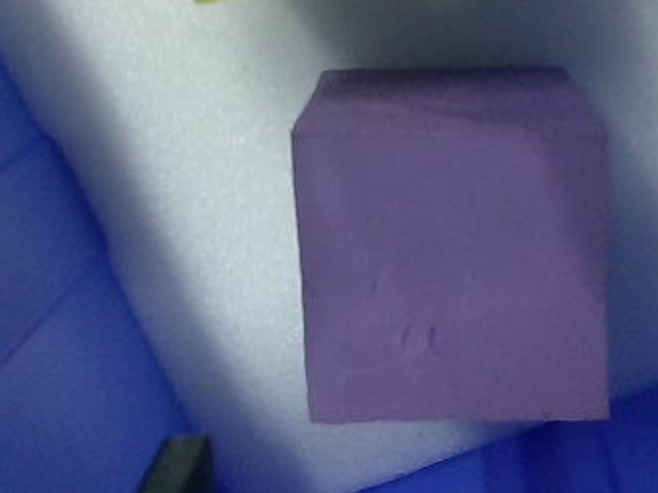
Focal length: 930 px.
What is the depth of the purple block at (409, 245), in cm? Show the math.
Real size ≈ 5.5 cm
Endpoints: (301, 246), (607, 244)
Size in the image = √((607 - 301)² + (246 - 244)²) = 306 px
Depth = focal length × real size / size in the image = 930 × 5.5 / 306 = 16.7 cm
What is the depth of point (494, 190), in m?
0.166
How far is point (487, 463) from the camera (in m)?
0.245
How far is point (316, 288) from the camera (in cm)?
17.1
